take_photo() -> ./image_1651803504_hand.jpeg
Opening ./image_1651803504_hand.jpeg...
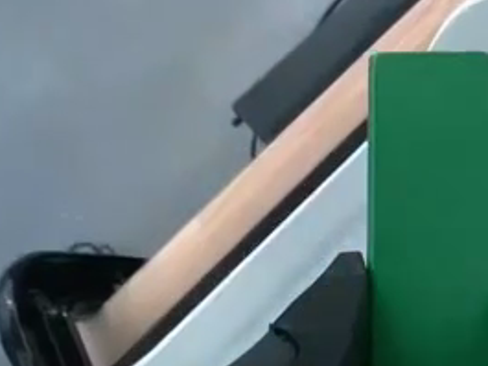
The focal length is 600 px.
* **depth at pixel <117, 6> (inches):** 51.0
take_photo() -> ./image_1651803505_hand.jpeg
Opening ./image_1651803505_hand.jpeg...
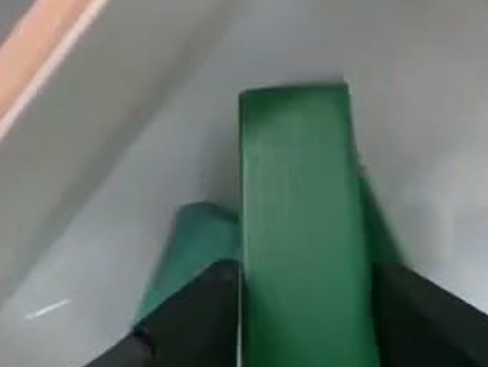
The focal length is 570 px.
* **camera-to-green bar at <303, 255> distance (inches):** 4.0
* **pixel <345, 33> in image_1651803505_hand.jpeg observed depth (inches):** 5.7
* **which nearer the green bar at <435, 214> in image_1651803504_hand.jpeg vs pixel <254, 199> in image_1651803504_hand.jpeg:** green bar at <435, 214> in image_1651803504_hand.jpeg
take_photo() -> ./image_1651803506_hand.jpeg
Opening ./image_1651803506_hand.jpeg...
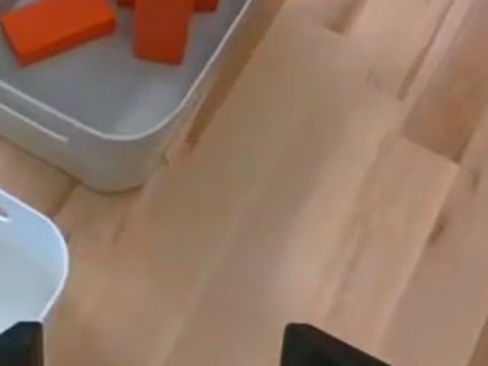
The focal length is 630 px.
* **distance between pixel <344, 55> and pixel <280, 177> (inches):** 3.6
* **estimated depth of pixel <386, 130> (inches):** 15.1
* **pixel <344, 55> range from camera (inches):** 15.7
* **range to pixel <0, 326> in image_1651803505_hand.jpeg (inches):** 6.3
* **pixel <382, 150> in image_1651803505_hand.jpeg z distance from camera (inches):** 5.7
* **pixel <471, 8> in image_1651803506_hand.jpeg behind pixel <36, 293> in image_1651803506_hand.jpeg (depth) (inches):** 5.2
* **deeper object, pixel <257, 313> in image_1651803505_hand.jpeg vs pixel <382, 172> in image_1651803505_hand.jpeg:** pixel <382, 172> in image_1651803505_hand.jpeg
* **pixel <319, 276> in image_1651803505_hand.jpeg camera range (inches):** 3.9
